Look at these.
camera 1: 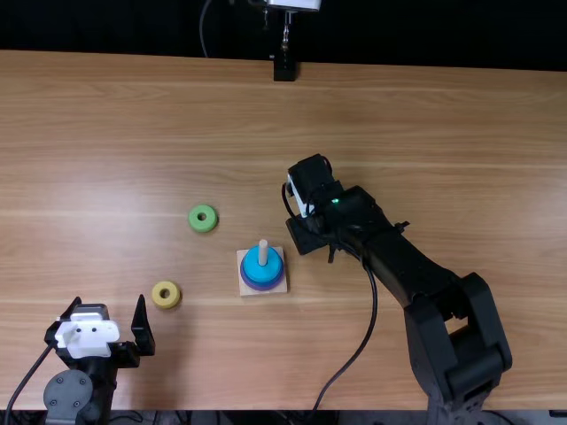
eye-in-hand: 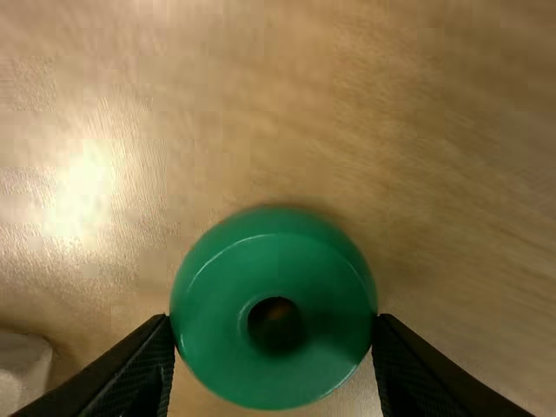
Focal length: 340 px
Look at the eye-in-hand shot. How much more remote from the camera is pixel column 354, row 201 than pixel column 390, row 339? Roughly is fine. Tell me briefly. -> Taking pixel column 390, row 339 as the reference, pixel column 354, row 201 is farther away by 0.02m.
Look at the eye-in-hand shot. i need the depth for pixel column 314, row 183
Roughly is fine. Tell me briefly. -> Measured from the camera, pixel column 314, row 183 is 0.10m away.
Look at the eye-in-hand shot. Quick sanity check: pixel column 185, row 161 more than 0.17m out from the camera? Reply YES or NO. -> NO.
